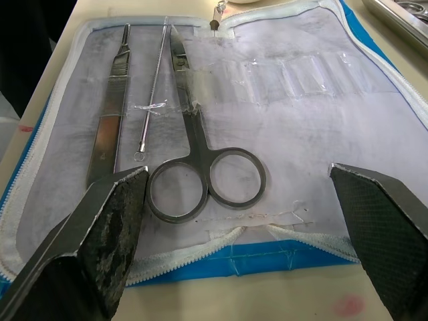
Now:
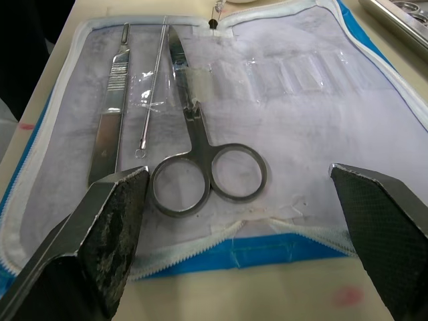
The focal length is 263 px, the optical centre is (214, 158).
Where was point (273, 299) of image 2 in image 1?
[273, 308]
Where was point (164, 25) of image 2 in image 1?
[165, 26]
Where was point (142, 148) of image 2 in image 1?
[141, 151]
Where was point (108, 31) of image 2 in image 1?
[108, 31]
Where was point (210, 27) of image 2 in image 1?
[212, 28]
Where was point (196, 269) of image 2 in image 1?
[195, 276]
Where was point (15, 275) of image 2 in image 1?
[11, 280]
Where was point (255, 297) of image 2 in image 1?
[255, 305]
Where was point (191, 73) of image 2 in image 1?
[192, 74]
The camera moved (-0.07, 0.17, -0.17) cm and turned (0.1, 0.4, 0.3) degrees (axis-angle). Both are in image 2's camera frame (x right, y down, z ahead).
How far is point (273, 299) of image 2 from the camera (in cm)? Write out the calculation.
Same point in image 1: (273, 308)
Lens distortion: small
Corrected for the turn = (273, 308) rotated by (-0.1, -0.4, -0.3) degrees = (272, 308)
Disparity in y = 308 - 299 = 9 px, too small to triangulate
Estimated depth ~ 7.8 cm
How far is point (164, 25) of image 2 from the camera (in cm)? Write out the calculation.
Same point in image 1: (165, 26)
Lens distortion: small
Corrected for the turn = (165, 26) rotated by (-0.1, -0.4, -0.3) degrees = (162, 27)
Disparity in x = 162 - 164 = -2 px, too small to triangulate
Estimated depth ~ 16.7 cm
